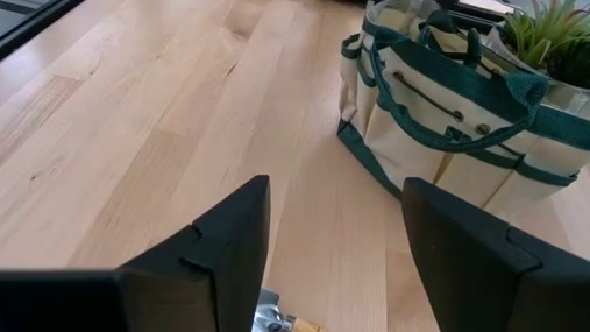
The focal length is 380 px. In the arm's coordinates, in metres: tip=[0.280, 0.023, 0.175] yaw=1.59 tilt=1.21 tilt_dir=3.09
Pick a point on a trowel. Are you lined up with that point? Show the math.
Trowel: pixel (277, 324)
Going straight down, the gripper lands: below the image
Offset right in the image ≈ 0.003 m
Offset up in the image ≈ 0.035 m
Image right, in the arm's axes = (cos(yaw), sin(yaw)) = (cos(1.59), sin(1.59)) = (-0.019, 1.000)
Image up, in the arm's axes = (-sin(yaw), cos(yaw)) = (-1.000, -0.019)
Move = offset right · image right + offset up · image up = 0.003 · (-0.019, 1.000) + 0.035 · (-1.000, -0.019) = (-0.035, 0.002) m
Target = tip + move = (0.280, 0.023) + (-0.035, 0.002) = (0.245, 0.025) m
Distance to move = √((-0.035)² + 0.002²) = 0.035 m
Lined up (within 0.02 m)? 0.035 ≥ 0.02, so no
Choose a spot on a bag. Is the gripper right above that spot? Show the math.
Bag: pixel (455, 120)
Going straight down, the gripper lands: below the image
Offset right in the image ≈ 0.113 m
Offset up in the image ≈ 0.144 m
Image right, in the arm's axes = (cos(yaw), sin(yaw)) = (cos(1.59), sin(1.59)) = (-0.019, 1.000)
Image up, in the arm's axes = (-sin(yaw), cos(yaw)) = (-1.000, -0.019)
Move = offset right · image right + offset up · image up = 0.113 · (-0.019, 1.000) + 0.144 · (-1.000, -0.019) = (-0.146, 0.110) m
Target = tip + move = (0.280, 0.023) + (-0.146, 0.110) = (0.134, 0.133) m
Distance to move = √((-0.146)² + 0.110²) = 0.183 m
Lined up (within 0.02 m)? 0.183 ≥ 0.02, so no
